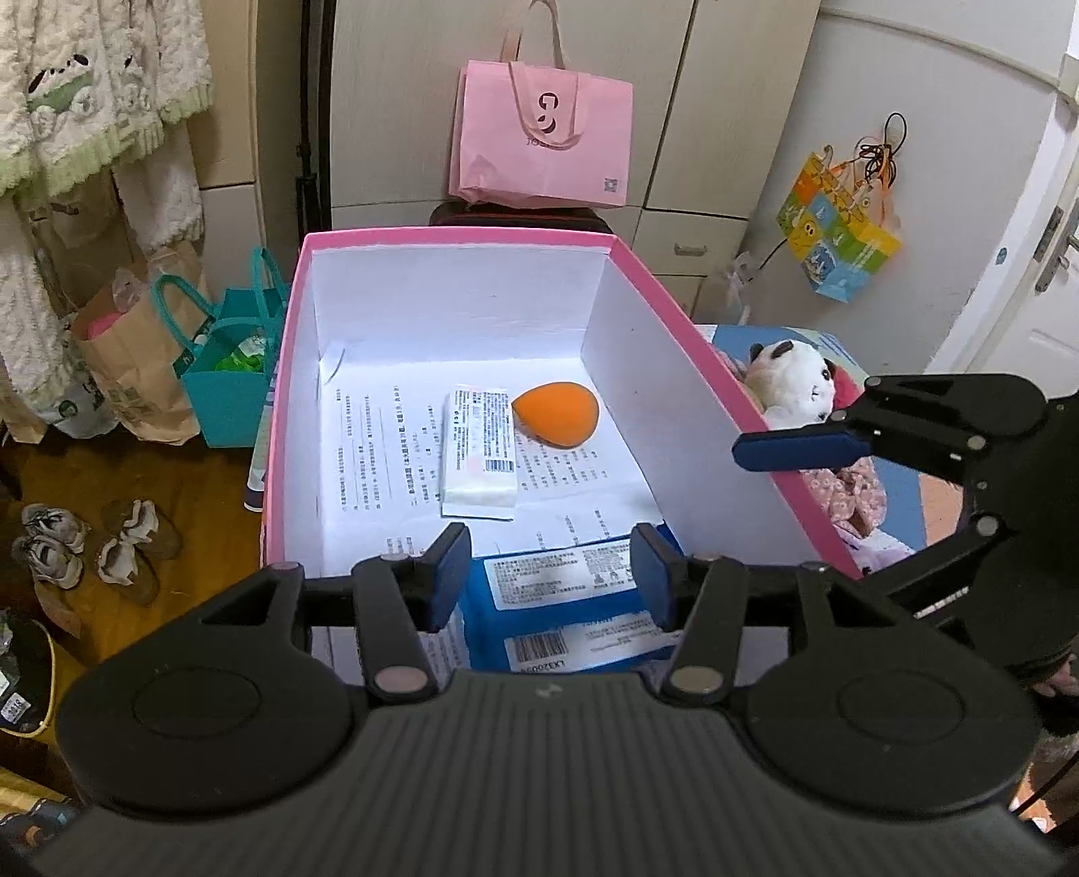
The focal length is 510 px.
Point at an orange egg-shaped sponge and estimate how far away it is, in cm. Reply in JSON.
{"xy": [557, 421], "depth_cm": 31.5}
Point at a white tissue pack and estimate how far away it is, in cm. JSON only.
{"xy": [478, 459], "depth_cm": 28.1}
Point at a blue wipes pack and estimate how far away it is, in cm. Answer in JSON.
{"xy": [574, 607], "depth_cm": 23.2}
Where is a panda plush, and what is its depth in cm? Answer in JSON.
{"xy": [790, 384], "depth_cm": 34.5}
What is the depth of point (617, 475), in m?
0.321
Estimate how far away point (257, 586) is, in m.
0.085
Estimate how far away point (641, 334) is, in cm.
31.0
